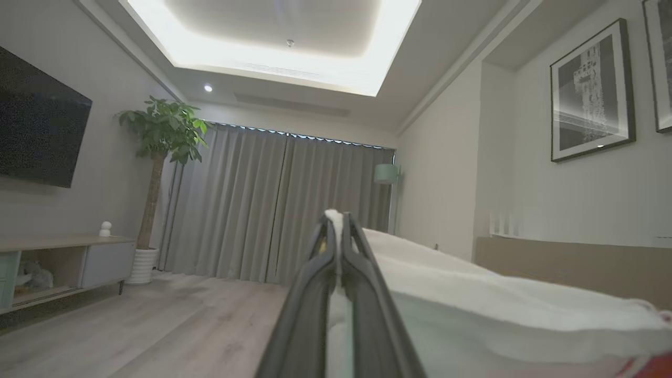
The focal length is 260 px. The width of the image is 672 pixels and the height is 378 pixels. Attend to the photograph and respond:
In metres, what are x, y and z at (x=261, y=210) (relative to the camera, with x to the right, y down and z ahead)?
(-0.988, 0.145, 3.428)

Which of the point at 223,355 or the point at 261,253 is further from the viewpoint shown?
the point at 261,253

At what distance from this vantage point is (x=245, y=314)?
2.159 m

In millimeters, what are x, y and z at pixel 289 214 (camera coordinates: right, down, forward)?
(-628, 203, 3459)

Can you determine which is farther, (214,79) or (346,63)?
(214,79)

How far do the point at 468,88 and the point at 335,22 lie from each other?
120.4 cm

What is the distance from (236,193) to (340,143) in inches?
62.58

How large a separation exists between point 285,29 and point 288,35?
0.236 feet

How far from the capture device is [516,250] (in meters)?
1.299

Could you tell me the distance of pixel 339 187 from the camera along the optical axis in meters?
3.578

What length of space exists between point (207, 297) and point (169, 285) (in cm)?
58.4

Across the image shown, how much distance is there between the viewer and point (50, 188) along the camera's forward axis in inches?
69.57

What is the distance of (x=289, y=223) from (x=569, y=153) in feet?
9.485

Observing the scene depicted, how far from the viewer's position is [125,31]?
2217mm

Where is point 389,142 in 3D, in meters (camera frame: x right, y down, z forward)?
(0.782, -0.830, 3.701)

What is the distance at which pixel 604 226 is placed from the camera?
1.112 m

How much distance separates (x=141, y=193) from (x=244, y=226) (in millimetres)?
1192

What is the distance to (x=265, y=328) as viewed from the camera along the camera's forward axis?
1914 millimetres

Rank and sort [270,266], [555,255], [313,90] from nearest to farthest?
[555,255]
[313,90]
[270,266]

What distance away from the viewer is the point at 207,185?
11.136ft

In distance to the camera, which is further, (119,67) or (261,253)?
(261,253)

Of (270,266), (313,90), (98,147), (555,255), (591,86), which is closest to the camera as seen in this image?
(555,255)

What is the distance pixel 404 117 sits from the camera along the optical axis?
3312 millimetres
